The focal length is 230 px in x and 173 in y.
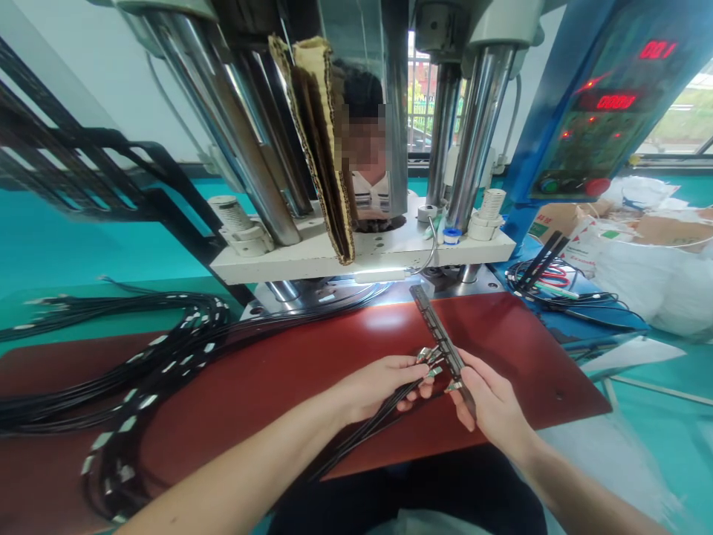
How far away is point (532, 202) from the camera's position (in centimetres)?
37.9

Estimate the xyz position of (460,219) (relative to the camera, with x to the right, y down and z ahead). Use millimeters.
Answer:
(171, -107, 355)

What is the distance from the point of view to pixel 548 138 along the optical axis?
0.959 ft

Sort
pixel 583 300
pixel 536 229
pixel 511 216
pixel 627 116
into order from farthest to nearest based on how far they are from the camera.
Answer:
pixel 536 229, pixel 511 216, pixel 583 300, pixel 627 116

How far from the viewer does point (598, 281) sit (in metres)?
1.07

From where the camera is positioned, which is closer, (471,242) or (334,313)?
(471,242)

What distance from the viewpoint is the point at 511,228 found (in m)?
0.46

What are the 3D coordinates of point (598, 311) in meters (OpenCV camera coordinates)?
(0.434, 0.109, 0.330)

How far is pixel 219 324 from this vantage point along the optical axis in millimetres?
452

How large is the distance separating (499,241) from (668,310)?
165.2 centimetres

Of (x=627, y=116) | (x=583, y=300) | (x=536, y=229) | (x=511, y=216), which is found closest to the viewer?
(x=627, y=116)

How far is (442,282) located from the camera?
0.43 meters

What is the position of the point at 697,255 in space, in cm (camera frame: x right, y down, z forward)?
(172.5, -7.9, 79.0)

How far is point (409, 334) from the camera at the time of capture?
0.41m

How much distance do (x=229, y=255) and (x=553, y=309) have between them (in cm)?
54.1

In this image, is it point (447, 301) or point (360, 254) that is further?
point (447, 301)

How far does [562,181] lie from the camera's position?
331 millimetres

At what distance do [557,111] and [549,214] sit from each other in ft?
4.24

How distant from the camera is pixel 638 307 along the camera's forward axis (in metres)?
0.96

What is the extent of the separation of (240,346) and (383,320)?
21.9 cm

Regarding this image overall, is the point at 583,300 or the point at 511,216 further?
the point at 511,216

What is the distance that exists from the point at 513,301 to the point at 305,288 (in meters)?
0.41

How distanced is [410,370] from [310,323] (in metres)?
0.22
